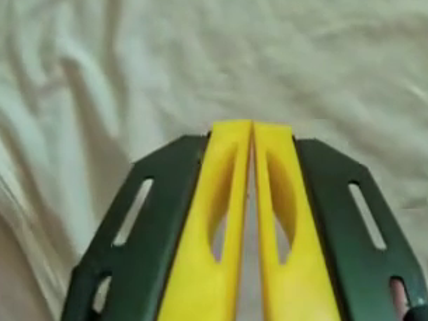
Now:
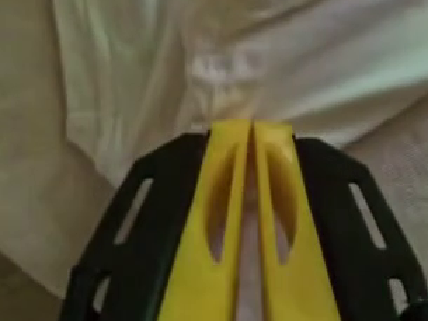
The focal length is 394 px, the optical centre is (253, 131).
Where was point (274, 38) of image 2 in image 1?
hidden
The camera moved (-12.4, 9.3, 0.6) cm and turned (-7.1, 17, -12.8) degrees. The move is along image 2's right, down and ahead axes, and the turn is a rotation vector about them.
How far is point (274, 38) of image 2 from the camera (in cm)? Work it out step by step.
In image 1: hidden, so can't triangulate
Depth: about 19.5 cm
